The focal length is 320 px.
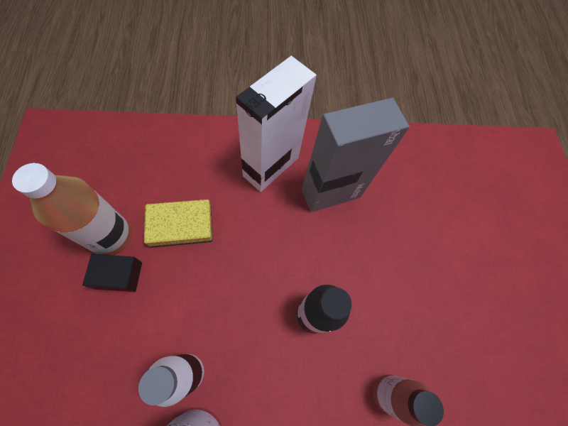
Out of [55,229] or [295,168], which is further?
[295,168]

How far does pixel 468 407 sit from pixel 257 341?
0.278 metres

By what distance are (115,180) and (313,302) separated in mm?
350

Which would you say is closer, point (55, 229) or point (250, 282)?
point (55, 229)

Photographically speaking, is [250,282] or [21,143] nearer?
[250,282]

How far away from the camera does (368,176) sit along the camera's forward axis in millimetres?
431

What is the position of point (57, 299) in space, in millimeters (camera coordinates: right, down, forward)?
(-292, 112, 418)

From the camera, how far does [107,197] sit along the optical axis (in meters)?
0.475

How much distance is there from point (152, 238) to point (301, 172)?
240 mm

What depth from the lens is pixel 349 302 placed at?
315mm

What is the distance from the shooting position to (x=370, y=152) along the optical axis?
14.32 inches

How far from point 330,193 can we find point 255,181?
0.375 feet

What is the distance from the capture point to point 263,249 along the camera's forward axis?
0.463 metres

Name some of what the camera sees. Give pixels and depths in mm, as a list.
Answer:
- box [273,121]: 358 mm
- sponge [177,223]: 442 mm
- bottle [171,380]: 285 mm

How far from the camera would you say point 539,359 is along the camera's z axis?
43.5 centimetres

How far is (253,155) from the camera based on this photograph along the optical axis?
41.8 centimetres

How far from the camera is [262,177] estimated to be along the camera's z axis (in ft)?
1.499

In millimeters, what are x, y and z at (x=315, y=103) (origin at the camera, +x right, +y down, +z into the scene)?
(139, -481, 1421)
